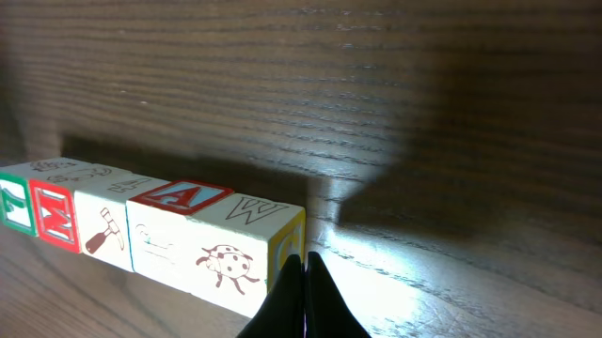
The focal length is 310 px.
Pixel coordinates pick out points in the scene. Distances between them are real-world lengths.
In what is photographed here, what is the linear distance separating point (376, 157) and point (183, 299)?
124 millimetres

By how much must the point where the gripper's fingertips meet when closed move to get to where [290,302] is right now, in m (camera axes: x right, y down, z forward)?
(-0.002, -0.006, -0.030)

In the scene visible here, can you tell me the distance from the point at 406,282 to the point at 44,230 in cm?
15.2

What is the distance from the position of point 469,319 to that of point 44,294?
0.878ft

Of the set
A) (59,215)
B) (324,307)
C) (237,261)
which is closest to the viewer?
(324,307)

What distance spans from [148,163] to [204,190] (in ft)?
0.132

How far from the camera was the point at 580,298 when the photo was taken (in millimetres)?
86

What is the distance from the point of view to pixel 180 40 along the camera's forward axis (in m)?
0.120

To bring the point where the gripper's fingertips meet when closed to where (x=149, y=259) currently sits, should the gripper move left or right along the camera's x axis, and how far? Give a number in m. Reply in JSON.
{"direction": "left", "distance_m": 0.053}

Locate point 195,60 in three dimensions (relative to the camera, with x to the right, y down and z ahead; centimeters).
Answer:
(-4.0, -4.2, 12.0)

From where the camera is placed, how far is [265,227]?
0.314ft

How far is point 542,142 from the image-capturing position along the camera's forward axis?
0.267ft

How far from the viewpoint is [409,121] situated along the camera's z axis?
94mm

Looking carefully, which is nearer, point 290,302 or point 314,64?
point 290,302

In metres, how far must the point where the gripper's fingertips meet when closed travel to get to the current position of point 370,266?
0.030

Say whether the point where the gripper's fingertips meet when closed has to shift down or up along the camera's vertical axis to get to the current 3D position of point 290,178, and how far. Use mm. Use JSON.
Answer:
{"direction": "up", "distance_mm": 31}

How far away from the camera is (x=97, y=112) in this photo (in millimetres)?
149

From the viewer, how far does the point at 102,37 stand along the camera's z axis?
0.136 meters

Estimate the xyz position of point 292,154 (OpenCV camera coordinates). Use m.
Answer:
(-0.002, -0.005, 0.112)

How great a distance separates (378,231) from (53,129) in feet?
0.589

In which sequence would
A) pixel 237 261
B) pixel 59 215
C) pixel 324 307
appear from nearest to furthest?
pixel 324 307, pixel 237 261, pixel 59 215

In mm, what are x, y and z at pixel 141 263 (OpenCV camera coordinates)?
(-57, 35, 111)

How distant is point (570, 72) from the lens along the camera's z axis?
0.249ft

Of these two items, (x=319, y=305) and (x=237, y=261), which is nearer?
(x=319, y=305)

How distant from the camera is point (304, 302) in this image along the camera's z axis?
0.076 metres

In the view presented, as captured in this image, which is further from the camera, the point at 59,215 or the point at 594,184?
the point at 59,215

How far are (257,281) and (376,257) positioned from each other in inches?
1.71
